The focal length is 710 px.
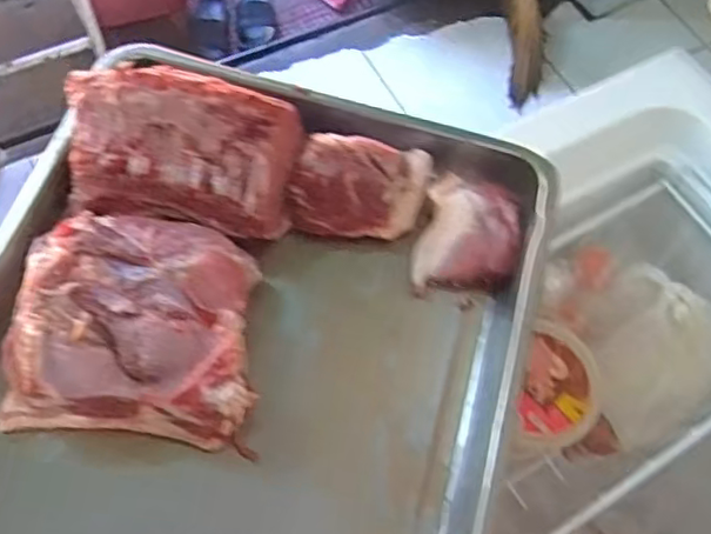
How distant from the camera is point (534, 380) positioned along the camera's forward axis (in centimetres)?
62.1

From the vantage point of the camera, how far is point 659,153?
2.225 ft

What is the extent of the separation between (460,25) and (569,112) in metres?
1.13

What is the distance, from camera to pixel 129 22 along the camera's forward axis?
5.608ft

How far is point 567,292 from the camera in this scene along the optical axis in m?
0.67

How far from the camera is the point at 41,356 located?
460mm

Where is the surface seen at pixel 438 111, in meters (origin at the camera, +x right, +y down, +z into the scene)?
(0.185, -0.346, 1.585)

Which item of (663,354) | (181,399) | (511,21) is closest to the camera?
(181,399)

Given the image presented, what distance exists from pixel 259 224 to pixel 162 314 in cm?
10.5

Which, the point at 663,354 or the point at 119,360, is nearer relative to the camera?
the point at 119,360

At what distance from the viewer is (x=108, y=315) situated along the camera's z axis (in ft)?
1.59

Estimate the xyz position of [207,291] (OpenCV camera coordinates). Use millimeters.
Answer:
(-103, 17, 497)

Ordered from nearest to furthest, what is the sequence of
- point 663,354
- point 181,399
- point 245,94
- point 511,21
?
point 181,399
point 245,94
point 663,354
point 511,21

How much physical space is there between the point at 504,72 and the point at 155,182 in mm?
1332

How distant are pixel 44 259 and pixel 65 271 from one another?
0.063 feet

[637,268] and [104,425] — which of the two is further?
[637,268]

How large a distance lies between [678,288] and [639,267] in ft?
0.15

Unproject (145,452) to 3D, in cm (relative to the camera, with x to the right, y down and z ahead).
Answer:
(-14.8, 13.1, 50.2)

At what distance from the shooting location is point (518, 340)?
0.51 metres

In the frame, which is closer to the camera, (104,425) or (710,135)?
(104,425)

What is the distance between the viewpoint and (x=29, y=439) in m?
0.49

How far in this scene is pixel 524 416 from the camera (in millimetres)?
615

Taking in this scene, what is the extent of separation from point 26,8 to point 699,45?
1670 mm
